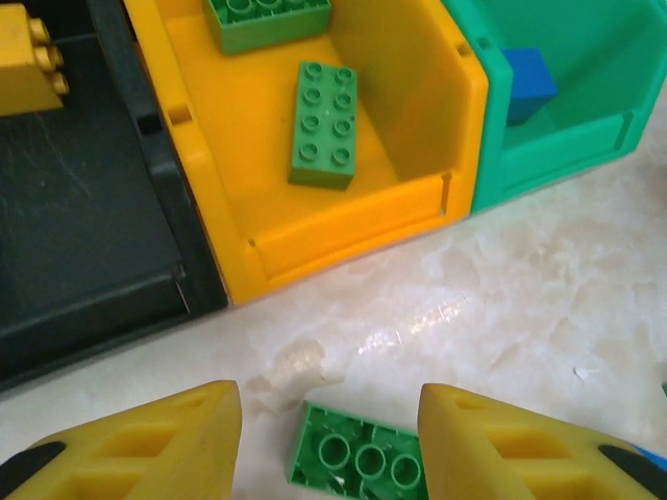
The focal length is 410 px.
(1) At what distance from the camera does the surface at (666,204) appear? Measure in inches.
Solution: 11 inches
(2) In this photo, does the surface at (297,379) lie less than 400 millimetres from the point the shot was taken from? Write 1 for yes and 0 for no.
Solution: 1
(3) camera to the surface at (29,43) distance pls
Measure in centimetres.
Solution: 18 centimetres
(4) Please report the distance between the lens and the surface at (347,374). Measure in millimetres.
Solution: 199 millimetres
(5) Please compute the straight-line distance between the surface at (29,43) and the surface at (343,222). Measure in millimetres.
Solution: 157 millimetres
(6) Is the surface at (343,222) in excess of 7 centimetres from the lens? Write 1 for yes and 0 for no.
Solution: 1
